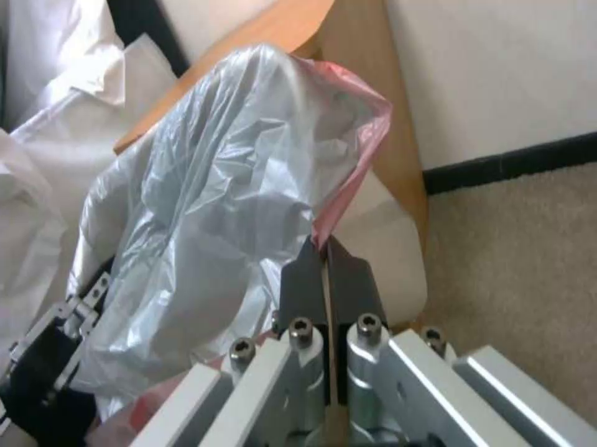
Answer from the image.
Q: Need depth of the surface at (406, 79) from the camera. (in inches)
A: 24.5 inches
Q: Estimate the camera's range to the surface at (405, 162). (in inches)
A: 22.5 inches
Q: In three-dimensional space, how far apart are the surface at (122, 53) and the surface at (132, 26)? (in inches)
A: 5.0 inches
